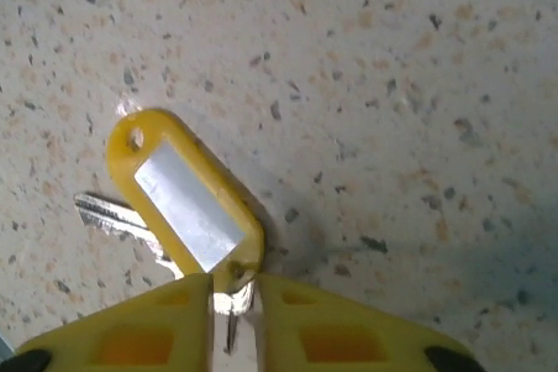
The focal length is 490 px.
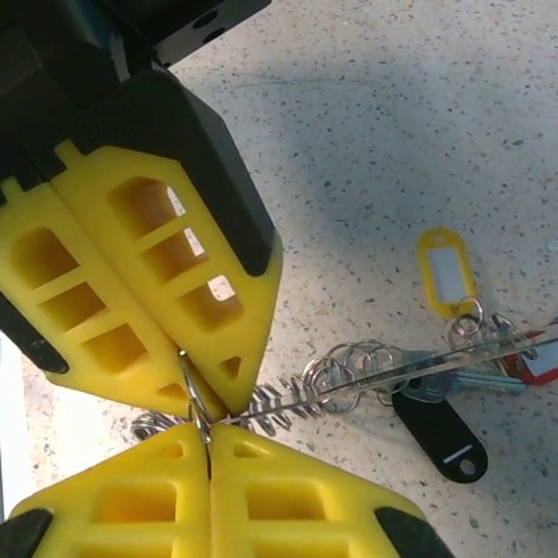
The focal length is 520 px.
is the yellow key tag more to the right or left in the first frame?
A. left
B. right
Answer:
A.
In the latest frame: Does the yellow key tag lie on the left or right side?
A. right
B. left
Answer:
A.
